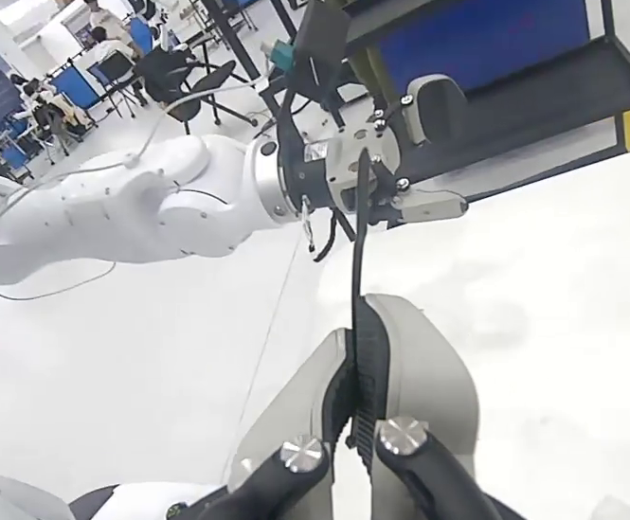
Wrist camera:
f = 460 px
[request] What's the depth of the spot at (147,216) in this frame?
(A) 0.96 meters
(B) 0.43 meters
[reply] B
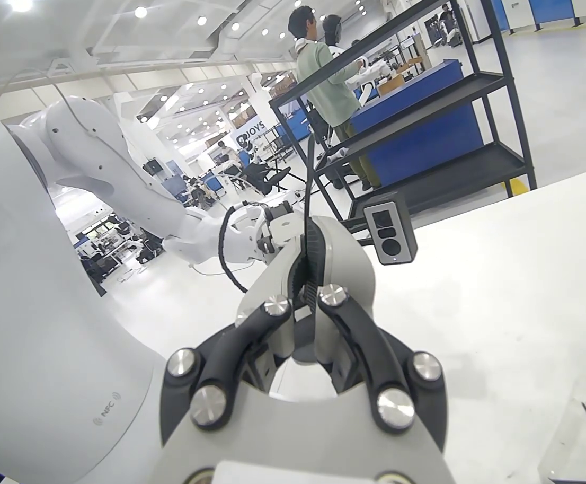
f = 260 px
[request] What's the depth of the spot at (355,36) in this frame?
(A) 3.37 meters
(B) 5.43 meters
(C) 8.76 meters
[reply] B
